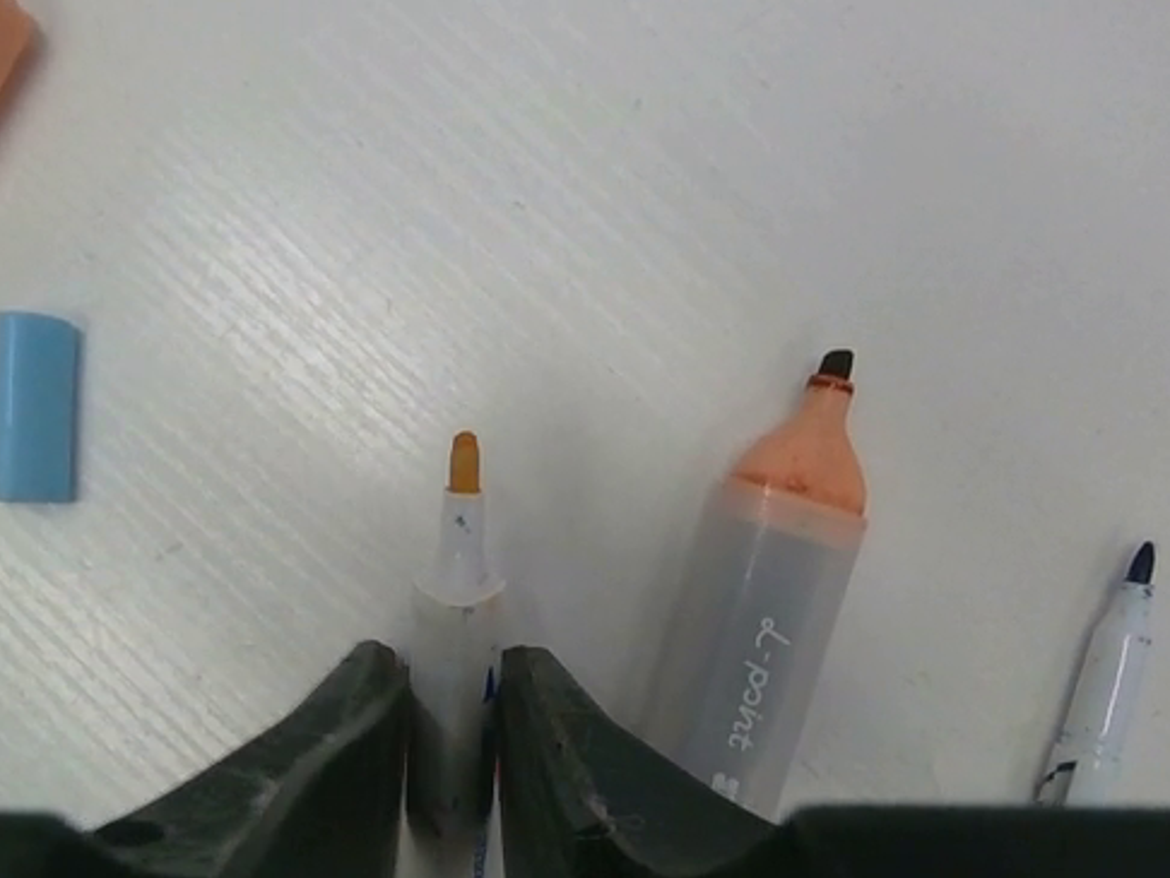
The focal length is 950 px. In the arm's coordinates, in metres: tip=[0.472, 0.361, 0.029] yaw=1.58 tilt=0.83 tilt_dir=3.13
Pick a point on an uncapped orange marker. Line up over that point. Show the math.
Uncapped orange marker: pixel (778, 600)
Going straight down, the gripper lands at: (449, 661)
Error right in the image ≈ 0.050 m
Error up in the image ≈ 0.011 m
Image right, in the arm's axes = (cos(yaw), sin(yaw)) = (cos(1.58), sin(1.58)) = (-0.009, 1.000)
Image up, in the arm's axes = (-sin(yaw), cos(yaw)) = (-1.000, -0.009)
Move = error right · image right + error up · image up = 0.050 · (-0.009, 1.000) + 0.011 · (-1.000, -0.009) = (-0.011, 0.050) m
Goal = tip + move = (0.472, 0.361) + (-0.011, 0.050) = (0.461, 0.411) m
Distance to move = √((-0.011)² + 0.050²) = 0.051 m
Lined up before moving (within 0.02 m)? 0.051 ≥ 0.02, so no
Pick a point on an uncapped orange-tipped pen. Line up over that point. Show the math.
Uncapped orange-tipped pen: pixel (461, 578)
Going straight down, the gripper lands at: (449, 661)
Error right in the image ≈ 0.001 m
Error up in the image ≈ 0.015 m
Image right, in the arm's axes = (cos(yaw), sin(yaw)) = (cos(1.58), sin(1.58)) = (-0.009, 1.000)
Image up, in the arm's axes = (-sin(yaw), cos(yaw)) = (-1.000, -0.009)
Move = error right · image right + error up · image up = 0.001 · (-0.009, 1.000) + 0.015 · (-1.000, -0.009) = (-0.015, 0.001) m
Goal = tip + move = (0.472, 0.361) + (-0.015, 0.001) = (0.457, 0.362) m
Distance to move = √((-0.015)² + 0.001²) = 0.015 m
Lined up before moving (within 0.02 m)? 0.015 < 0.02, so yes
